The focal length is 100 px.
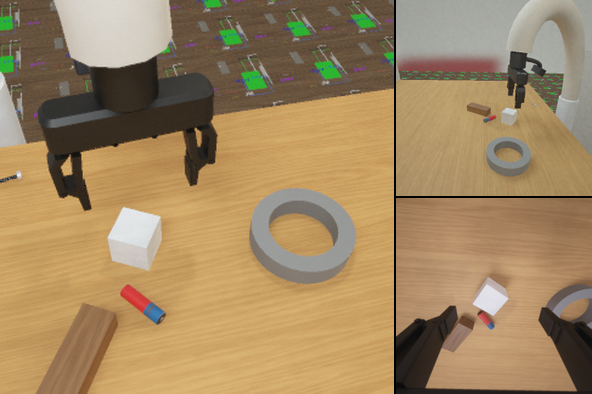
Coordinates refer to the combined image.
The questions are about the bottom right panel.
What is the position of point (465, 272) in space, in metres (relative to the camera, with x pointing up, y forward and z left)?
(0.044, 0.178, 0.052)

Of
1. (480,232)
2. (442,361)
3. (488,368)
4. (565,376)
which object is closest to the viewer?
(480,232)

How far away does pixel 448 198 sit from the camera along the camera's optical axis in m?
0.133

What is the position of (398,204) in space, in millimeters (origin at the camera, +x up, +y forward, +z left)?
(128, 135, 134)

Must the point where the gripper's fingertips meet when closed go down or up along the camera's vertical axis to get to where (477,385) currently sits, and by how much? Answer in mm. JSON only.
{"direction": "down", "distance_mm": 324}

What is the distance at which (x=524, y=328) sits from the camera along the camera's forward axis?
24.2 cm

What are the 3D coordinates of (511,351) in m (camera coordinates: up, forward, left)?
(-0.161, 0.280, -0.052)

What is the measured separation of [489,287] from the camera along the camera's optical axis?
5.76 inches

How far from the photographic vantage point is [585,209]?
0.139m

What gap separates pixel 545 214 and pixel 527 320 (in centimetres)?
19.9

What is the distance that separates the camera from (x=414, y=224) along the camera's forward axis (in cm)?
14.5

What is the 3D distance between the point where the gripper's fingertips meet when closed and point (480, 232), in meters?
0.128

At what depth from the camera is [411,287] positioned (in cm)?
19.0

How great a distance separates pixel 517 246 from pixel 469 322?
0.181 metres

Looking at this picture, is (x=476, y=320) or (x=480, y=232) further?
(x=476, y=320)

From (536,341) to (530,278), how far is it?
0.184m

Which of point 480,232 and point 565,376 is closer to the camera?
point 480,232

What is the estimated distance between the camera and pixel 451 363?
306mm

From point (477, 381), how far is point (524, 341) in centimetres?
25.8

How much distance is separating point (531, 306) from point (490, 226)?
0.168m

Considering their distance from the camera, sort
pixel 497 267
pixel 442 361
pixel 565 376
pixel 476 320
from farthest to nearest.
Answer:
pixel 565 376, pixel 442 361, pixel 476 320, pixel 497 267

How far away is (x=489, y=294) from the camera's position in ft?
0.497

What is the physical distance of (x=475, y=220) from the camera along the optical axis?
144 mm

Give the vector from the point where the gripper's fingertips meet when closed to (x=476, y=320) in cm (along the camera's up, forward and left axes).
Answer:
(-3.9, 11.5, 4.7)

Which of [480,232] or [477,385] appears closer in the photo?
[480,232]

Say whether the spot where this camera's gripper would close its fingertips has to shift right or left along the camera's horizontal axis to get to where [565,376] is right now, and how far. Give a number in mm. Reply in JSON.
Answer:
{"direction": "right", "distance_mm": 251}

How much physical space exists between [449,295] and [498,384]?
39.3 cm
